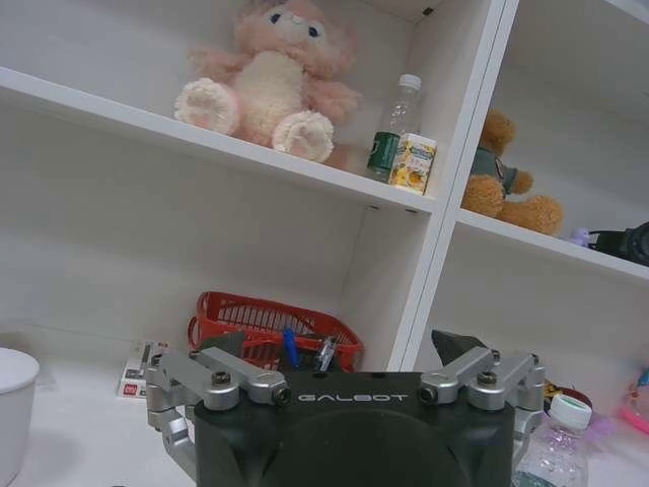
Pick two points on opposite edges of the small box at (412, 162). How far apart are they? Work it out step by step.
Actual size ≈ 5.1 cm
Edge pixels: (394, 157), (430, 168)
Size in the image = sqrt((430 - 394)^2 + (168 - 157)^2) = 38 px
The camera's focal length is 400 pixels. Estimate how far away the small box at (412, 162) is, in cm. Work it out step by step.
Distance = focal length * actual size / size in the image = 400 * 5.1 / 38 = 53.7 cm
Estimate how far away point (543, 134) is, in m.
0.815
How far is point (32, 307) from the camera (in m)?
0.628
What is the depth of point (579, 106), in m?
0.826
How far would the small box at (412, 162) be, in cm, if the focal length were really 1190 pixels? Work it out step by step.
Distance = focal length * actual size / size in the image = 1190 * 5.1 / 38 = 159.7 cm
